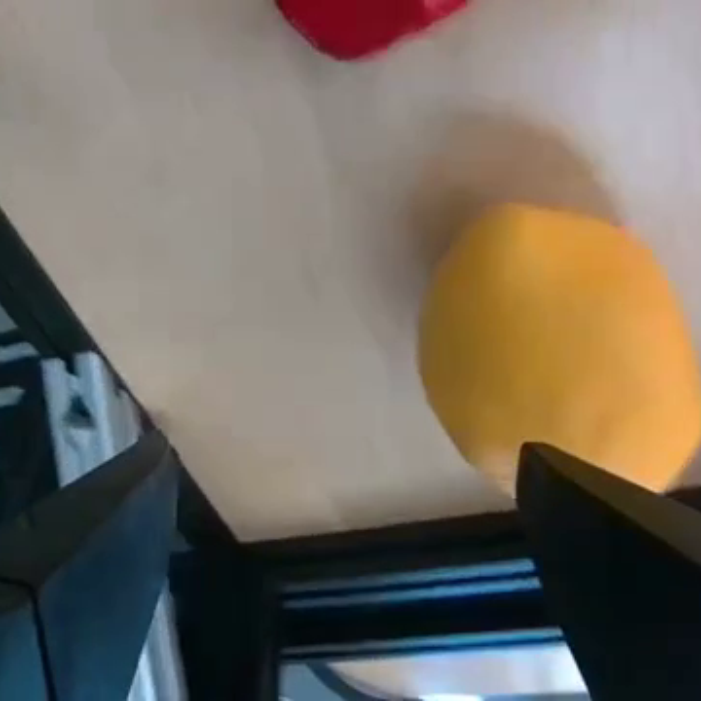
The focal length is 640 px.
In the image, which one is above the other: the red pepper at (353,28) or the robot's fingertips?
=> The red pepper at (353,28)
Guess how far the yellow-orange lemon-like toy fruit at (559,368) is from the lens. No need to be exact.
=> 120 mm
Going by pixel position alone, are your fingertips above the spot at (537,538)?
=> Yes
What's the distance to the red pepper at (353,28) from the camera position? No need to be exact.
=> 103 mm
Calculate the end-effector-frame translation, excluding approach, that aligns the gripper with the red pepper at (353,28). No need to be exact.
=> 2 mm to the left, then 69 mm up
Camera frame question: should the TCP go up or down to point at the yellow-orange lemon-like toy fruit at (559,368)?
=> Up
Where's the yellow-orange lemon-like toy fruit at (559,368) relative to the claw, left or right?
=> Right
